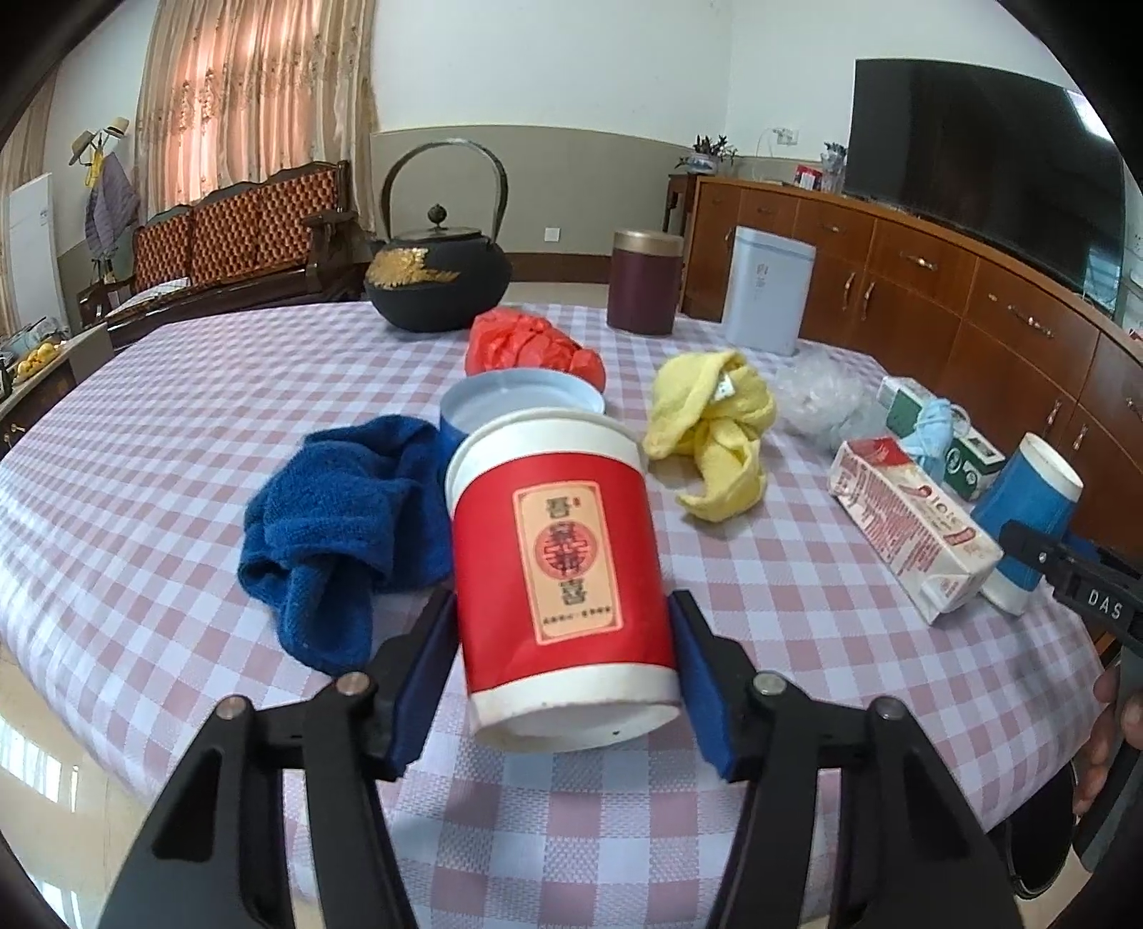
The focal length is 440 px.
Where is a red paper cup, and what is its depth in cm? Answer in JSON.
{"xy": [561, 604], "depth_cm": 9.4}
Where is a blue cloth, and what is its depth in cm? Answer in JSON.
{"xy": [351, 524], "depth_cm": 12.8}
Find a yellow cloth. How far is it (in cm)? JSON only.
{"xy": [692, 424], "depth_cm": 21.4}
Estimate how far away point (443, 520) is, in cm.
18.2
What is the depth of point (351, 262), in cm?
195.7
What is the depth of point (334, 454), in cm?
15.0
